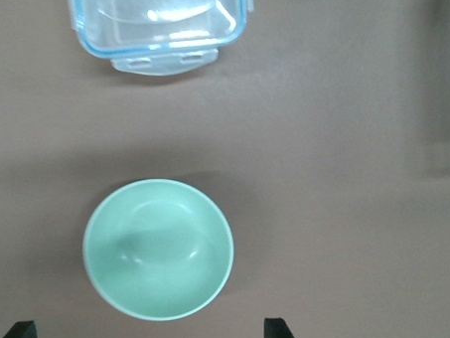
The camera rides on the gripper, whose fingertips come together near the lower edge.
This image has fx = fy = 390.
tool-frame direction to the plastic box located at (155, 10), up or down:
up
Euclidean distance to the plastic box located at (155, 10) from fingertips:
26 cm
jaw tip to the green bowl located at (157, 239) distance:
24 cm
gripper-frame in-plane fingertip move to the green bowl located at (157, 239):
1 cm left and 2 cm down
